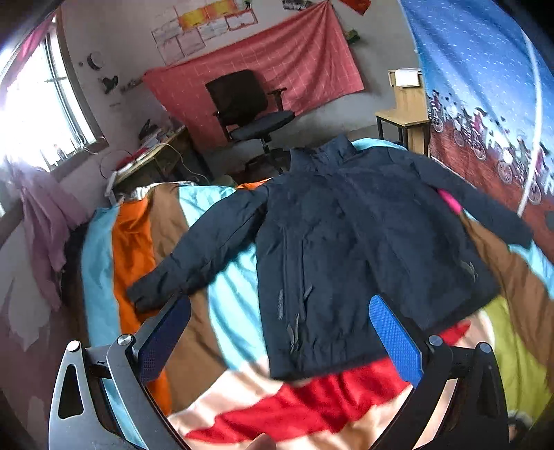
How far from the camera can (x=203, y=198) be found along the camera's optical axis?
0.652 metres

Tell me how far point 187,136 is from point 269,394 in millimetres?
1813

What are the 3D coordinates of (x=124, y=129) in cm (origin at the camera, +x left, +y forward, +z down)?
(119.0, 118.5, -80.7)

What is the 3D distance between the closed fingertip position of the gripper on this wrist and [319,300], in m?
0.217

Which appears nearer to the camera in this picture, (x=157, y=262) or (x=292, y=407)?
(x=292, y=407)

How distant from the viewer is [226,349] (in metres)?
0.344

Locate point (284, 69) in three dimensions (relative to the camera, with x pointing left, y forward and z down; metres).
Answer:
(-0.066, 1.540, -1.520)

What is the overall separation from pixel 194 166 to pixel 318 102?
54.65 inches

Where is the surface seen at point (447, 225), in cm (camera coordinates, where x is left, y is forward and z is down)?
(-36.3, 34.6, -1.7)

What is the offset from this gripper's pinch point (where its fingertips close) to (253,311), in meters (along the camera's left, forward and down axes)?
(0.046, 0.267, 0.118)

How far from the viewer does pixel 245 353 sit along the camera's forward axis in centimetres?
33.0

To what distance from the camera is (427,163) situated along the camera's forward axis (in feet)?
1.501

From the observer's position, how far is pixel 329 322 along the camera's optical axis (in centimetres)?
29.5

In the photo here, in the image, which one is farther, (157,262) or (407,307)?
(157,262)

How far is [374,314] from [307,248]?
30.6 centimetres

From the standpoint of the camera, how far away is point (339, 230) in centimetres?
41.4

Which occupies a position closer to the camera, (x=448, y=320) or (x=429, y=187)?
(x=448, y=320)

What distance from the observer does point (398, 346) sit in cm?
7.4

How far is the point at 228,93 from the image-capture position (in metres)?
1.443

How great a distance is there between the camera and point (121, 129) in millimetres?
1144

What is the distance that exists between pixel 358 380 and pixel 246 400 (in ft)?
0.590

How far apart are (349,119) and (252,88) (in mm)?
1084

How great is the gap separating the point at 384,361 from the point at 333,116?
2223 mm

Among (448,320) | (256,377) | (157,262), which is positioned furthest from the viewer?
(157,262)

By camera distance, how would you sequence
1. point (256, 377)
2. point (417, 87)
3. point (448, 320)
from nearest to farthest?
point (448, 320) < point (256, 377) < point (417, 87)

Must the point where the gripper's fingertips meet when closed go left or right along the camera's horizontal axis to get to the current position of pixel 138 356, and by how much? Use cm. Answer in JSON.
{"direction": "left", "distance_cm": 5.2}

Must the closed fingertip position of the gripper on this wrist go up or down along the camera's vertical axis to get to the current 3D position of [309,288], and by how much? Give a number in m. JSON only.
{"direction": "down", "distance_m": 0.058}
